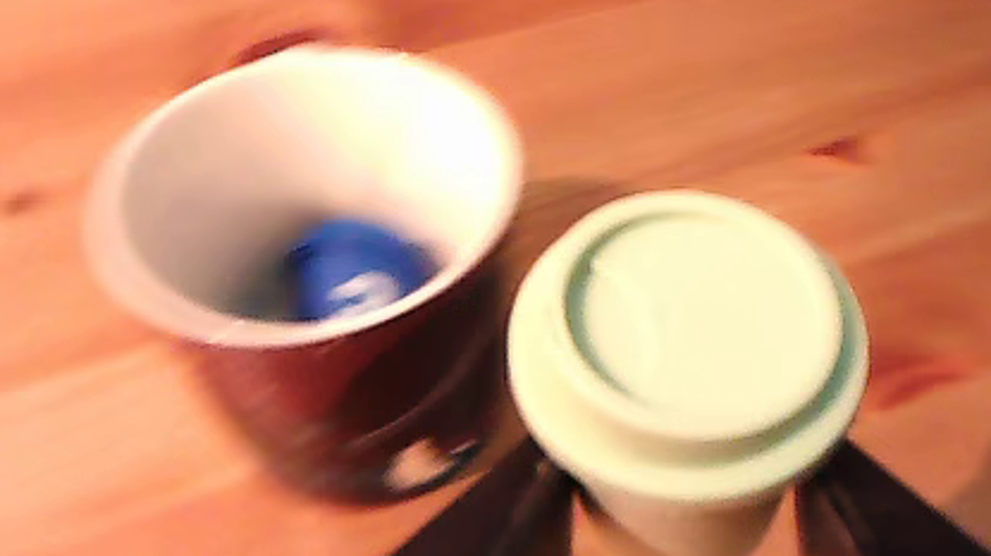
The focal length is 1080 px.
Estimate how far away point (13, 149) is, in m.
0.337
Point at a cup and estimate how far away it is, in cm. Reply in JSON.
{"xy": [306, 254], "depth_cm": 26.8}
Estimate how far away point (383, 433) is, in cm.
23.2
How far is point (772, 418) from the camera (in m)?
0.096
